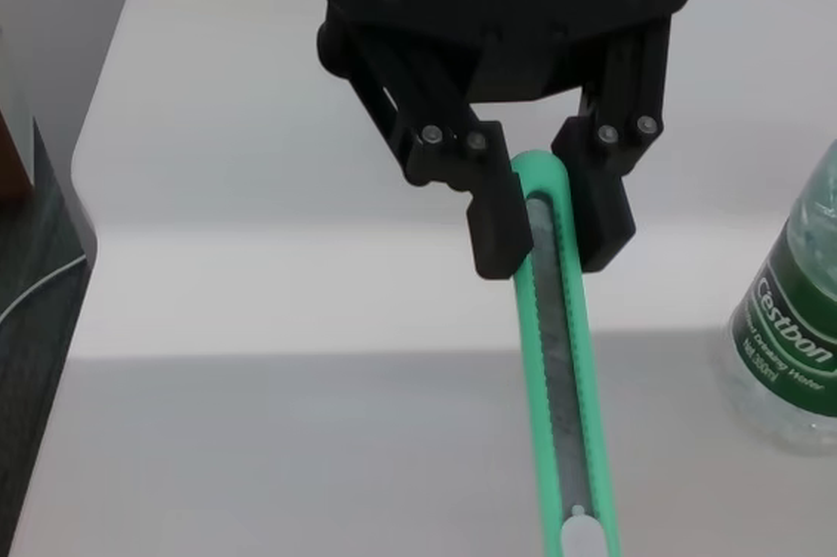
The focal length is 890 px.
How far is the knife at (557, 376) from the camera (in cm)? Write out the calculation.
Real size ≈ 1.5 cm
Endpoints: (525, 381), (595, 372)
Size in the image = √((595 - 525)² + (381 - 372)²) = 71 px
Distance = focal length · real size / size in the image = 890 · 1.5 / 71 = 18.8 cm
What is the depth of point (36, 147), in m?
1.443
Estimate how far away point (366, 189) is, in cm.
41.0
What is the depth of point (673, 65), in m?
0.474
